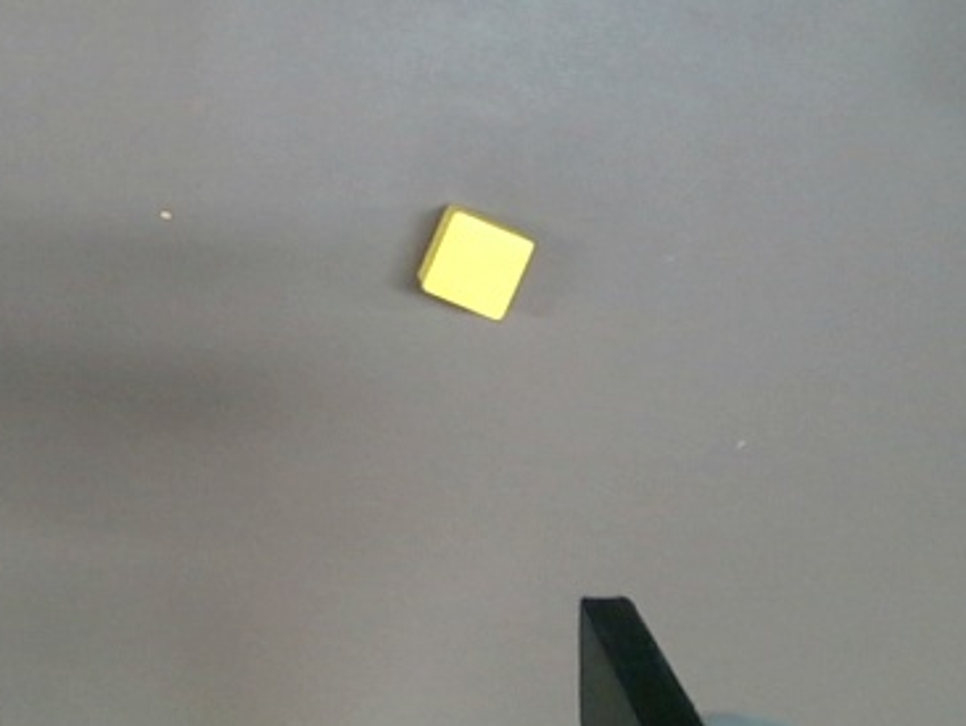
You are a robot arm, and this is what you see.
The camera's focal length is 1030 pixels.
Query: Is the yellow block left or right of the gripper, and by how much?
Result: right 9.0 cm
Query: So how far away from us is the yellow block in this picture?
Result: approx. 58.7 cm
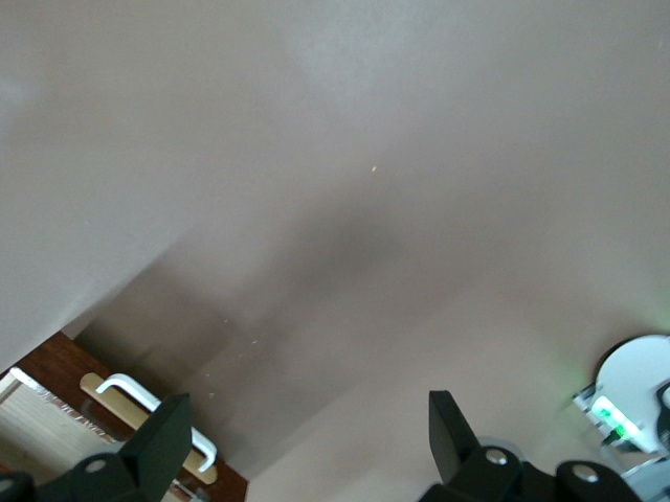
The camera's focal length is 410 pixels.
Query: Is the white handle left or right of the gripper, and by how much?
Result: left 24.1 cm
Query: So how far away from us is the white handle in this picture?
Result: approx. 47.0 cm
